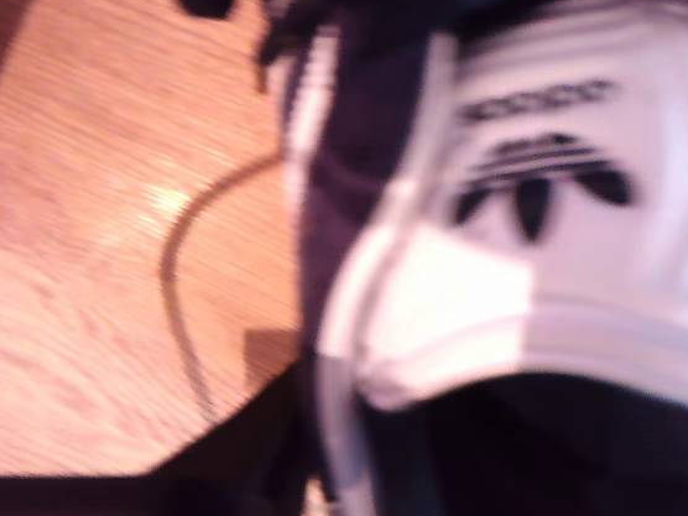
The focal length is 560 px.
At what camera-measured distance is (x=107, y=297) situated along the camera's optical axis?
16.8 centimetres

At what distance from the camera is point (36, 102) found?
158mm

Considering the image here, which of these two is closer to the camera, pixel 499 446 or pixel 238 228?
pixel 499 446

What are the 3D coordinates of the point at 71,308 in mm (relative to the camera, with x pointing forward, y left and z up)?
(169, 80, -15)

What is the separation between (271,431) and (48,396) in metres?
0.114

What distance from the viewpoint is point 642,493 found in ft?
0.181

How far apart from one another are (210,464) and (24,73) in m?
0.129

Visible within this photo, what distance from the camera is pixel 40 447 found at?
178 millimetres

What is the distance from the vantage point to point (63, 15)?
0.500 ft

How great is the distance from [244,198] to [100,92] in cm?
4.8

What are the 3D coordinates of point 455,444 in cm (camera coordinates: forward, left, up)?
(9.8, -1.9, -3.2)

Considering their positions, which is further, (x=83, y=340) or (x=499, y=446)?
(x=83, y=340)

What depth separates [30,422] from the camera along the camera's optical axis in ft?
0.581

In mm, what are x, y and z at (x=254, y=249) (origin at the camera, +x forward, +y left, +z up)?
(162, 26, 3)

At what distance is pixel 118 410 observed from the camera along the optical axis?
0.174 meters

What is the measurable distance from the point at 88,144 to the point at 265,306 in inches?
2.62

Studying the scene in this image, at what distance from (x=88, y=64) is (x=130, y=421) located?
0.104m

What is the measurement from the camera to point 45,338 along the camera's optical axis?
6.74 inches

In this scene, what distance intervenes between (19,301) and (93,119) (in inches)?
2.30

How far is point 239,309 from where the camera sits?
0.166 m

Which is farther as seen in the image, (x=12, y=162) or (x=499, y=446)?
(x=12, y=162)
